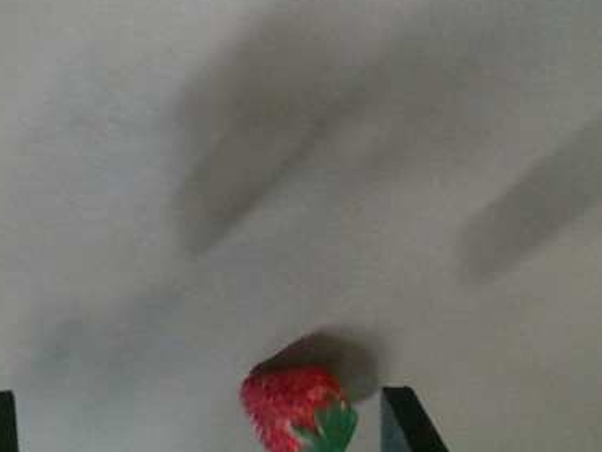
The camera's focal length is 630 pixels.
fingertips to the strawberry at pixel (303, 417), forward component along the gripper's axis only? I'd say 18 mm.
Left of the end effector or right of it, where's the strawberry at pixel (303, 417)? Pretty sure it's right.
